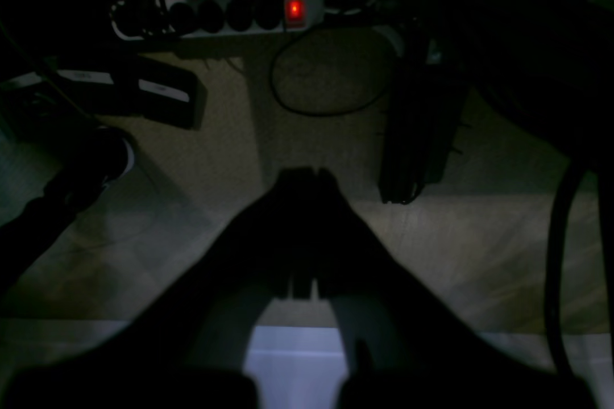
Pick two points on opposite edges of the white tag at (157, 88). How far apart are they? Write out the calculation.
True size ≈ 10.4 cm
Endpoints: (138, 83), (189, 97)
Size in pixels = sqrt((189 - 138)^2 + (97 - 83)^2) = 53 px
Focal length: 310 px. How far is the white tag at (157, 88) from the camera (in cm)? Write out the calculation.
Distance = focal length * true size / size in pixels = 310 * 10.4 / 53 = 60.8 cm
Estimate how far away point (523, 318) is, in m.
1.023
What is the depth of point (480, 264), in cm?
88.6
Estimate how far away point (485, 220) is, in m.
0.786
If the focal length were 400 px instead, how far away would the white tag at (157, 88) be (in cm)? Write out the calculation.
Distance = focal length * true size / size in pixels = 400 * 10.4 / 53 = 78.5 cm
